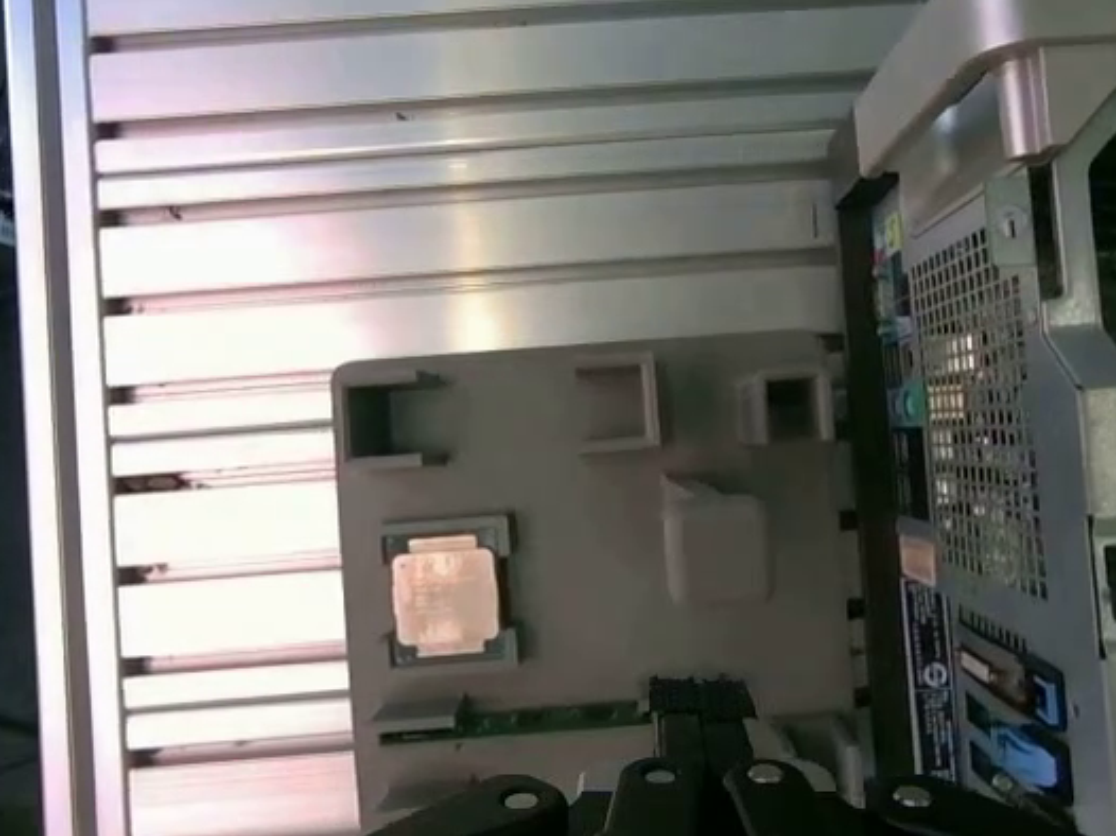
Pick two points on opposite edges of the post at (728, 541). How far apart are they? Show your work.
Physical size ≈ 2.8 cm
Opposite edges: (665, 541), (766, 541)
Size in the image = 766 - 665 = 101 px
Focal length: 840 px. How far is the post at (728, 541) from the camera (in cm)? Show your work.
Distance from the camera = focal length * physical size / size in the image = 840 * 2.8 / 101 = 23.3 cm
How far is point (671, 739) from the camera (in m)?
0.130
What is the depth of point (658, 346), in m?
0.370
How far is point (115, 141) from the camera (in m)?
0.371
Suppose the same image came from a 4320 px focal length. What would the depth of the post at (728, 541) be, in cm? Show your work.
Distance from the camera = focal length * physical size / size in the image = 4320 * 2.8 / 101 = 119.8 cm
